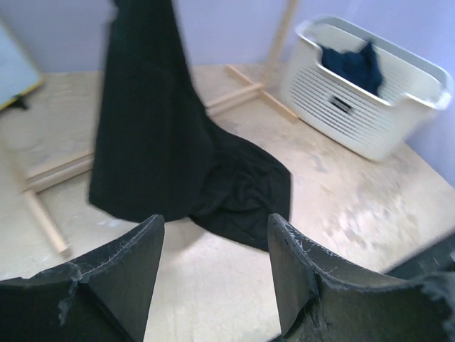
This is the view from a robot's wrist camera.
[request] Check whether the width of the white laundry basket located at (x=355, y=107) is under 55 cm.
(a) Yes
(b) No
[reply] (a) Yes
